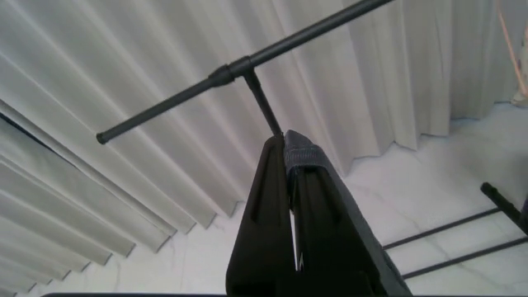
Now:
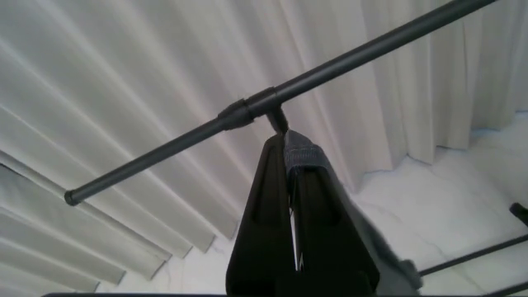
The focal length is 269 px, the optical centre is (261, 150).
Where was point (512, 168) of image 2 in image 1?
[487, 153]
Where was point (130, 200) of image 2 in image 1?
[141, 174]
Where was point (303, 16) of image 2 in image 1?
[292, 11]
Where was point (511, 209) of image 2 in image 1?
[481, 189]
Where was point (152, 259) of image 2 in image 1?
[158, 233]
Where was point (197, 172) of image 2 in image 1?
[201, 151]
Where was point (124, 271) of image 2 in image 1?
[133, 244]
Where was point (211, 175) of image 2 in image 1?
[213, 154]
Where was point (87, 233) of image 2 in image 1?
[102, 204]
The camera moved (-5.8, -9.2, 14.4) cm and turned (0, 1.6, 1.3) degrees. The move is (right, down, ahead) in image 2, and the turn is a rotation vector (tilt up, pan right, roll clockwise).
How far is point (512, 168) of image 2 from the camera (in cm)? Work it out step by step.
In image 1: (487, 153)
Lens distortion: small
Corrected for the turn = (487, 153) rotated by (0, -1.6, -1.3) degrees = (474, 148)
Disparity in x = 474 − 512 = -38 px
Pixels from centre = 474 − 261 = 213 px
Depth = (focal length × move right − pixels from centre × move ahead) ÷ disparity = (269 × (-5.8) − 213 × 14.4) ÷ (-38) = (-1560.2 − 3067.2) ÷ (-38) = -4627.4 ÷ (-38) = 121.8 cm
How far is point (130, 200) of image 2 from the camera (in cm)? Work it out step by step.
In image 1: (141, 174)
Lens distortion: small
Corrected for the turn = (141, 174) rotated by (0, -1.6, -1.3) degrees = (132, 177)
Disparity in y = 177 − 200 = -23 px
Pixels from centre = 177 − 150 = 27 px
Depth = (focal length × move down − pixels from centre × move ahead) ÷ disparity = (269 × (-9.2) − 27 × 14.4) ÷ (-23) = (-2474.8 − 388.8) ÷ (-23) = -2863.6 ÷ (-23) = 124.5 cm
